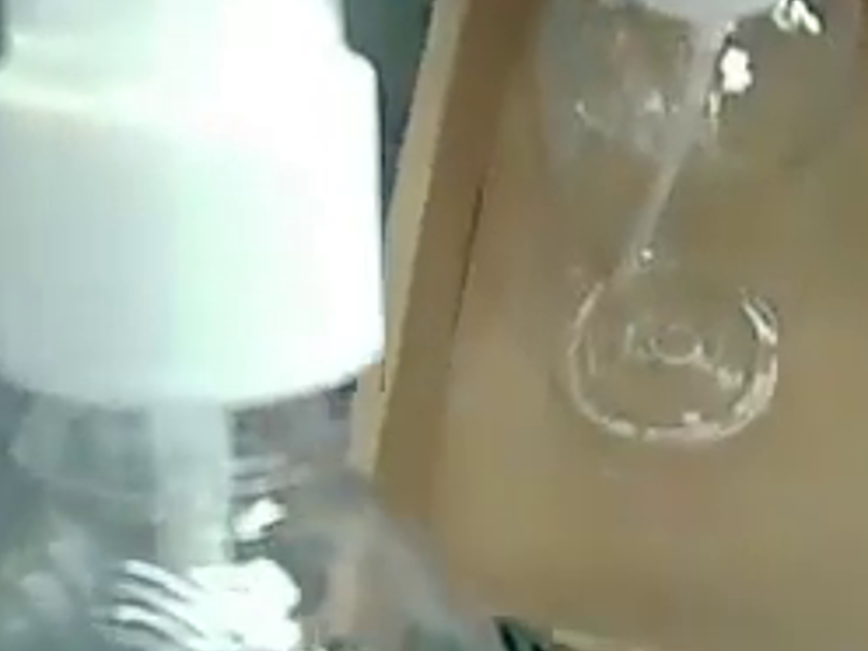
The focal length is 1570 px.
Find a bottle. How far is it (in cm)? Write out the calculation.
Pixel: (694, 54)
Edge pixels: (544, 21), (859, 21)
Size in the image = 859 - 544 = 315 px
Physical size ≈ 3.9 cm
Distance from the camera = focal length * physical size / size in the image = 1570 * 3.9 / 315 = 19.4 cm
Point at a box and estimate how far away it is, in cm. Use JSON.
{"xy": [859, 579], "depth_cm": 24.4}
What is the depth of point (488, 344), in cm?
27.5
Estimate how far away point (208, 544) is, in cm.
8.7
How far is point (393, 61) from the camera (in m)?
0.313
